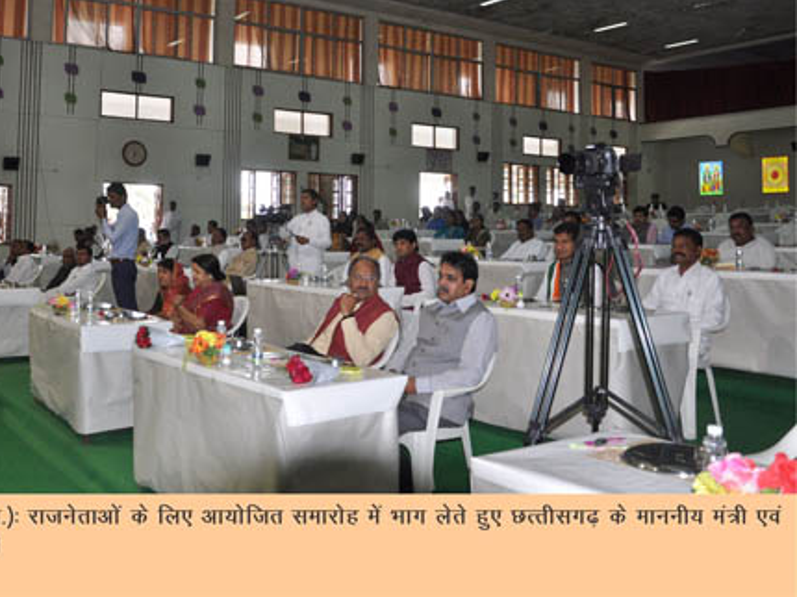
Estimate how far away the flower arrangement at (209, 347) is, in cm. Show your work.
Edges: (188, 344), (224, 344)
Actual size ≈ 14.0 cm
Size in the image = 224 - 188 = 36 px
Focal length ≈ 750 px
Distance = focal length * actual size / size in the image = 750 * 14.0 / 36 = 291.7 cm
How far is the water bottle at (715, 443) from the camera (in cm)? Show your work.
Edges: (709, 424), (712, 463)
Actual size ≈ 8.6 cm
Size in the image = sqrt((712 - 709)^2 + (463 - 424)^2) = 39 px
Distance = focal length * actual size / size in the image = 750 * 8.6 / 39 = 165.4 cm
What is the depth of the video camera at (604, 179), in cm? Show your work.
Edges: (558, 168), (641, 168)
Actual size ≈ 31.8 cm
Size in the image = 641 - 558 = 83 px
Distance = focal length * actual size / size in the image = 750 * 31.8 / 83 = 287.3 cm
